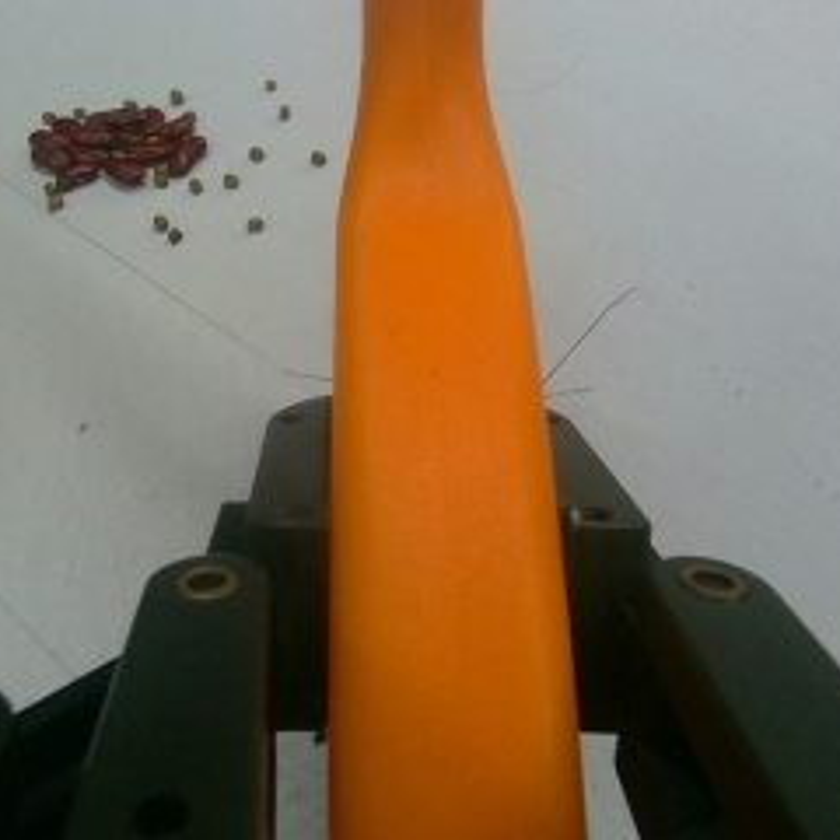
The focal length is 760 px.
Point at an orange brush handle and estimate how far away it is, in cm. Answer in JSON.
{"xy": [453, 659], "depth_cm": 7.0}
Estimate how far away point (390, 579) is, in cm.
7.4
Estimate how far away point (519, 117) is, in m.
0.266
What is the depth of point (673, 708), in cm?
6.5
